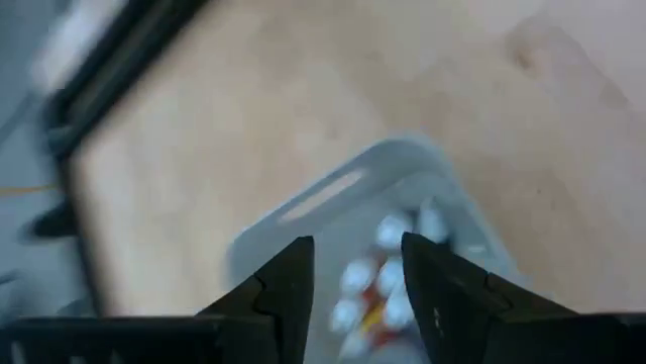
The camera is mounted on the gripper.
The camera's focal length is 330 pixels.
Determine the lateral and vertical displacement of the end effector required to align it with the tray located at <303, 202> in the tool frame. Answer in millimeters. Shift 27 millimeters to the left and 40 millimeters down.
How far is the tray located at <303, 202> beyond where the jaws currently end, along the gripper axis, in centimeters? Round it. Estimated 13 centimeters.
